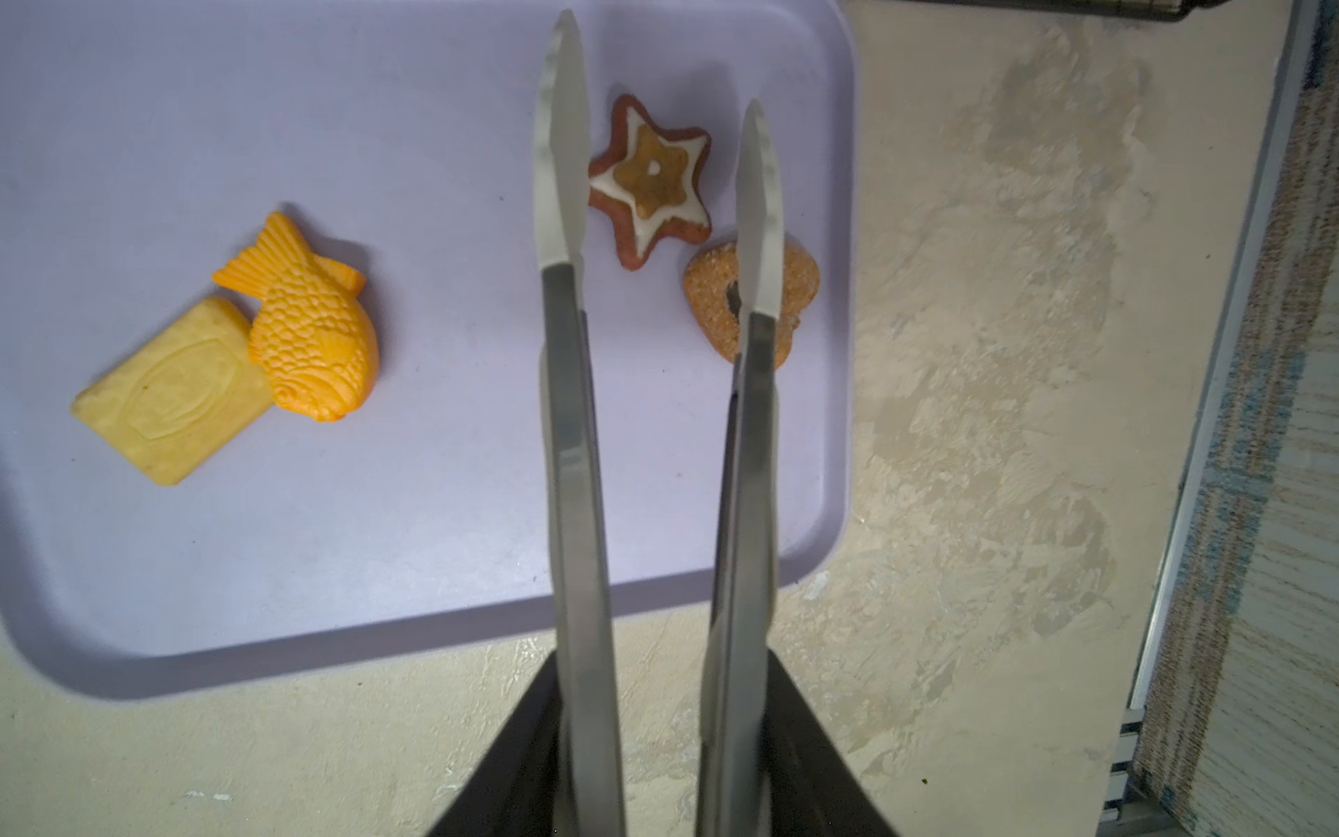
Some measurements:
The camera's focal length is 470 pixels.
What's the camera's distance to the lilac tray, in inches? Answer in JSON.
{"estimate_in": 7.3}
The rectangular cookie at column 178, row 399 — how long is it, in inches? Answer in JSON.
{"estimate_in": 2.1}
